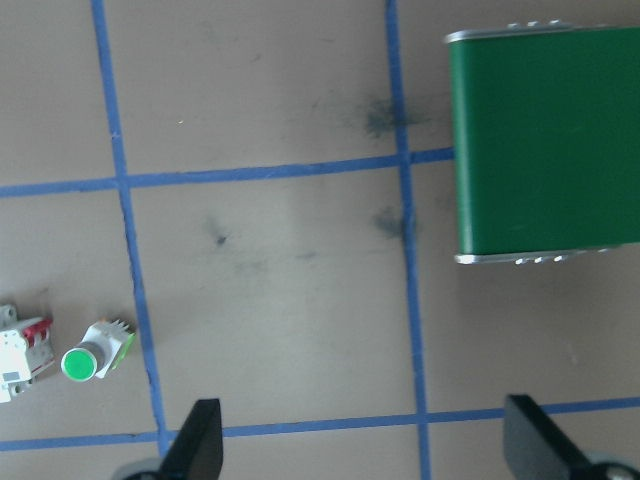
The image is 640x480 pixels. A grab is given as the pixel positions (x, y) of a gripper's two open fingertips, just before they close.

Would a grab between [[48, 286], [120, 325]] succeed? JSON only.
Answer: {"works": false, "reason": "misses"}

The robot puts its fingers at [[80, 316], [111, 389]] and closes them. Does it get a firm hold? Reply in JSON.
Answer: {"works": true}

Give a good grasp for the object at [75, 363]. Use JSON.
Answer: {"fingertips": [[71, 333], [127, 364]]}

